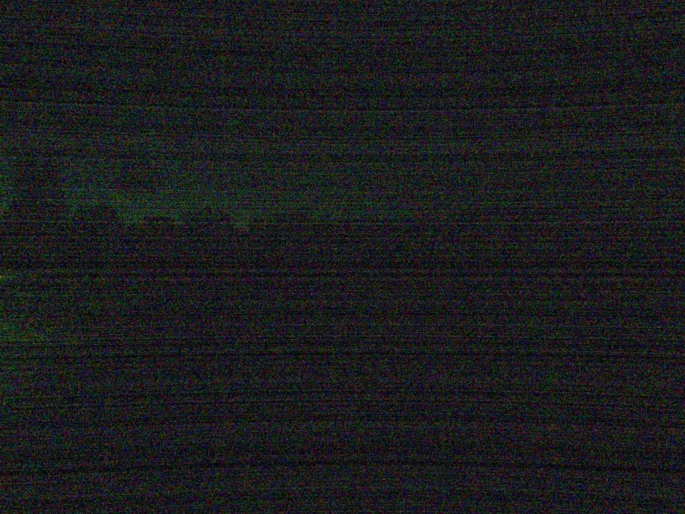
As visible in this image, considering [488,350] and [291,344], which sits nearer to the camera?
[488,350]

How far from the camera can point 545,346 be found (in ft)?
29.1

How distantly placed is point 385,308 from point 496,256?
42504 millimetres

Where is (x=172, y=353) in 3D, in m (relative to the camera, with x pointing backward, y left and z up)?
(-8.17, 2.98, -1.63)

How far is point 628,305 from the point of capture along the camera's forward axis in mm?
15904

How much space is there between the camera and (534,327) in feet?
39.1

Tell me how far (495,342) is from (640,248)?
4389 centimetres

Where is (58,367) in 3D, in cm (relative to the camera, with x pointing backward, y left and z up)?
(-735, 440, -166)

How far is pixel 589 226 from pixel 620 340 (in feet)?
168

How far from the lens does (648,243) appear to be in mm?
44590

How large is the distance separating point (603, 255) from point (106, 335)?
49.7m

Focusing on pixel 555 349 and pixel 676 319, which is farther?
pixel 676 319

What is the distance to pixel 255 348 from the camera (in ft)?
27.2

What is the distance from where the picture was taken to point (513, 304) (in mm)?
16548

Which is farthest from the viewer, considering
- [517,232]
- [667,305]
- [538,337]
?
[517,232]

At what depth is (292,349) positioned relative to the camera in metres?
8.18

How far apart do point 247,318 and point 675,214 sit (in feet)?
281

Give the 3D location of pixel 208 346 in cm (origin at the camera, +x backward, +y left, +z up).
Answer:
(-835, 239, -155)

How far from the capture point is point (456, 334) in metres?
10.7

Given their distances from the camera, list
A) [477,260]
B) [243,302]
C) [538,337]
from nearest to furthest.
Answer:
[538,337] < [243,302] < [477,260]

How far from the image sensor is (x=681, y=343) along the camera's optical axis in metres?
8.98

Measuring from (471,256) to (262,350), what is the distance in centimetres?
5554

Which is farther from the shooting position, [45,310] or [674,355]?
[45,310]
